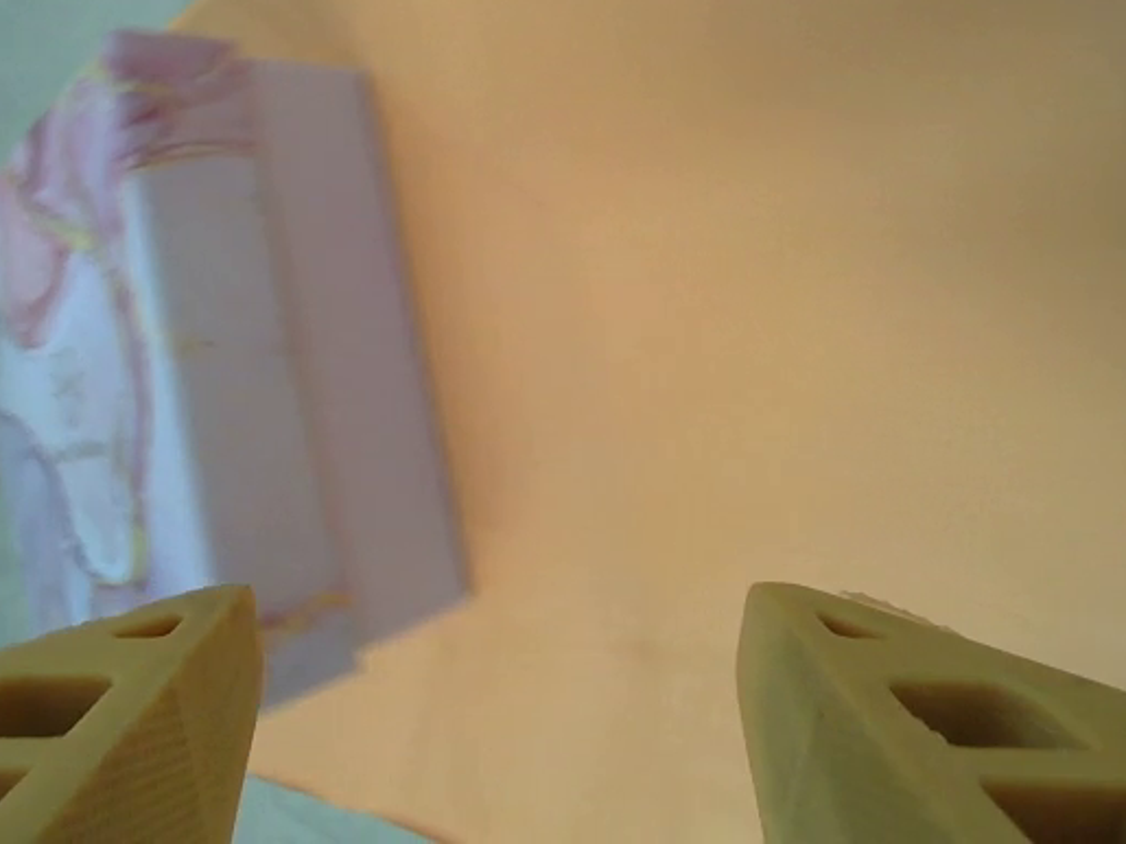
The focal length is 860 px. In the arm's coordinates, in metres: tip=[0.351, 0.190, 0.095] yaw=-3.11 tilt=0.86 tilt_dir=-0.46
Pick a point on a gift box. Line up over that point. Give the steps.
Gift box: at (217, 412)
Where the gripper would land: (844, 472)
Gap right in the image ≈ -0.112 m
Gap up in the image ≈ 0.004 m
Image right, in the arm's axes = (cos(yaw), sin(yaw)) = (cos(-3.11), sin(-3.11)) = (-1.000, -0.032)
Image up, in the arm's axes = (-sin(yaw), cos(yaw)) = (0.032, -1.000)
Move = gap right × image right + gap up × image up = -0.112 × (-1.000, -0.032) + 0.004 × (0.032, -1.000) = (0.112, 0.000) m
Target = tip + move = (0.351, 0.190) + (0.112, 0.000) = (0.463, 0.190) m
Length of the move = √(0.112² + 0.000²) = 0.112 m
Lined up before moving (within 0.02 m)? 0.112 ≥ 0.02, so no
